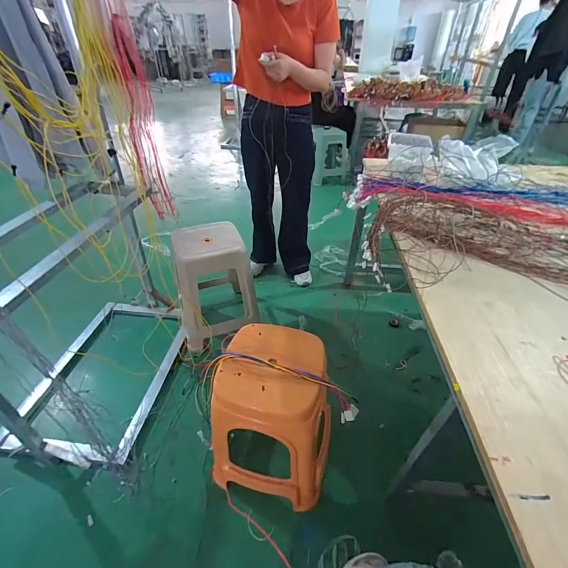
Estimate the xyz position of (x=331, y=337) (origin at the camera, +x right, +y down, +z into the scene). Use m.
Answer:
(0.227, 0.259, 1.494)

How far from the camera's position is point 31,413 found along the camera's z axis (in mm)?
1078

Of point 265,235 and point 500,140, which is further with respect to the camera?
point 265,235

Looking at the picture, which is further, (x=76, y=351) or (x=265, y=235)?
(x=265, y=235)

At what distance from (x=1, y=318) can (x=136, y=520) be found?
2.184ft

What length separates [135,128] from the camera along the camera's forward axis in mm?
1126

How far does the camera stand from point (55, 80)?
106.8cm

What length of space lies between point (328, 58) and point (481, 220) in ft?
2.821

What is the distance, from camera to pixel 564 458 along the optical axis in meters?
0.413

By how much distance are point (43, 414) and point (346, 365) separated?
1132 mm

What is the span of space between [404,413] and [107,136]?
1524mm

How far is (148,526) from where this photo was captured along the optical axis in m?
0.879

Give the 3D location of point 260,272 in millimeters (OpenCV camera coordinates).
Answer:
(-140, -67, 1877)

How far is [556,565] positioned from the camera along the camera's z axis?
0.328 meters

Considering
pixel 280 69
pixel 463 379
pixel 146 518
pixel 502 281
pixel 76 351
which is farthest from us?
pixel 76 351

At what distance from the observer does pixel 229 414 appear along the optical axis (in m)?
0.795

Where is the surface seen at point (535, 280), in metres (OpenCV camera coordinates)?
(0.564, -0.008, 0.695)

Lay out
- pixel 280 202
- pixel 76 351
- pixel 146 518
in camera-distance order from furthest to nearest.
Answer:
pixel 280 202 > pixel 76 351 > pixel 146 518

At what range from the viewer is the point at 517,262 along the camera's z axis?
30.04 inches

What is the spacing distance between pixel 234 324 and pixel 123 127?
2.782ft

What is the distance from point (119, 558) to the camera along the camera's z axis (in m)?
0.828

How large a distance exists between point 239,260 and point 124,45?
0.799 m

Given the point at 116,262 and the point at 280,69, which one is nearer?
the point at 116,262
